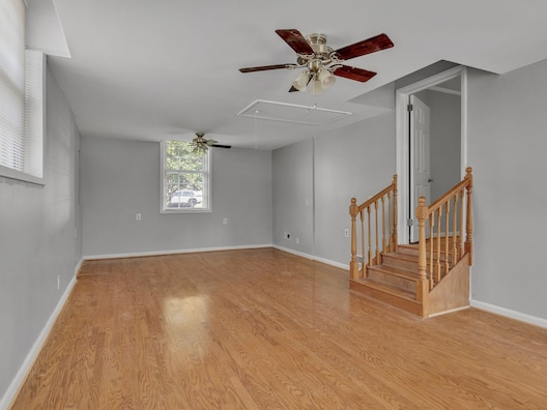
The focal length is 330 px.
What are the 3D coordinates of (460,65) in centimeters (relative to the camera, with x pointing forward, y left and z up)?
(354, -198, 148)

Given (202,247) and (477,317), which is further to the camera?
(202,247)

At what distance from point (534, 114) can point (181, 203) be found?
5797 mm

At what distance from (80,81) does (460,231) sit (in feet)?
13.7

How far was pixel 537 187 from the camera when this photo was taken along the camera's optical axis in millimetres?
2990

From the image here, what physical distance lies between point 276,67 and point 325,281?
10.1ft

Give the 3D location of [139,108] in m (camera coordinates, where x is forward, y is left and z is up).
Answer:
(4.13, 1.70, 1.23)

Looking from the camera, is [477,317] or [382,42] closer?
[382,42]

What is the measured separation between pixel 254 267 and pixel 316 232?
54.7 inches

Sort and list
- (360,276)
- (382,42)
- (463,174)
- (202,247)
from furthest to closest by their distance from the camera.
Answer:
(202,247)
(360,276)
(463,174)
(382,42)

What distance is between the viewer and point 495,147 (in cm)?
329

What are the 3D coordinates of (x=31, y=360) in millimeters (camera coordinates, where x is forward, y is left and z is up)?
(2216, 1647, -1060)

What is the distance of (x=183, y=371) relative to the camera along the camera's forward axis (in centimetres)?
216

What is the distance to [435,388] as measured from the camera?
78.7 inches

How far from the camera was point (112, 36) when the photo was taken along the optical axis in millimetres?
2315

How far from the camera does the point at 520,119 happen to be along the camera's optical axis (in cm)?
311

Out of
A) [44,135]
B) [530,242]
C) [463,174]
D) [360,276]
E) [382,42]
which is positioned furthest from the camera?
[360,276]

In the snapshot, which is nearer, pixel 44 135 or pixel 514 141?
pixel 44 135

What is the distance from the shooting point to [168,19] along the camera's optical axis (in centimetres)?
211

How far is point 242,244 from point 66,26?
18.7ft

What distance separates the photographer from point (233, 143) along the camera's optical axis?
672 centimetres

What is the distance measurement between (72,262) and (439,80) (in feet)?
16.5

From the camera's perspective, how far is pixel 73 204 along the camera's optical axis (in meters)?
4.38
